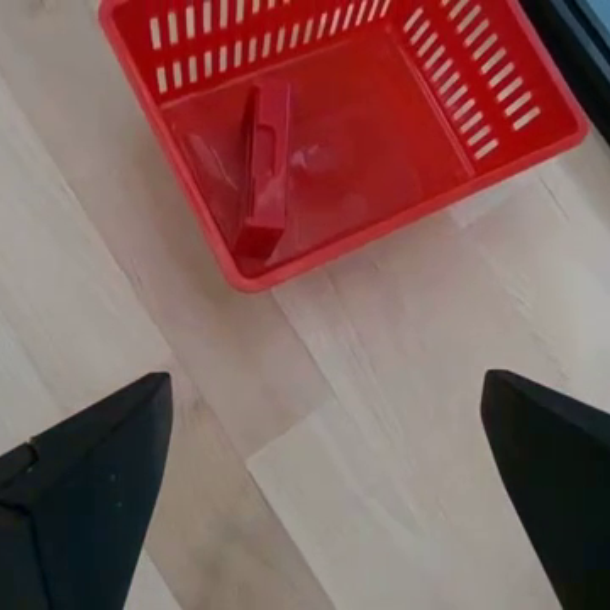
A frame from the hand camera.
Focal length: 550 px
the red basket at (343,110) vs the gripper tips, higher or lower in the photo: higher
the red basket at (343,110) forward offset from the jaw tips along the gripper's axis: 0.17m
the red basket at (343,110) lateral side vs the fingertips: right
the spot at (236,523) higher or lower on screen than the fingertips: lower
